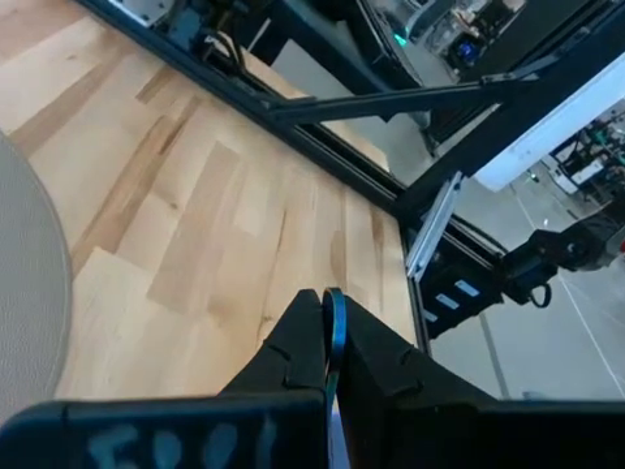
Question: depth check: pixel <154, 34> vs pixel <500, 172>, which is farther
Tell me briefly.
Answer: pixel <500, 172>

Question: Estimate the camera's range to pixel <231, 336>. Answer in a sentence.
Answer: The camera is 30.1cm from pixel <231, 336>.

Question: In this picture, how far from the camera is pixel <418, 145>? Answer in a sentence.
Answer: Its depth is about 364.0cm.

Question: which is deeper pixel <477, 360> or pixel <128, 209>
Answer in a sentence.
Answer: Pixel <477, 360> is further.

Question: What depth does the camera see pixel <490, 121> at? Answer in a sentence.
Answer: It's about 51.2cm away.

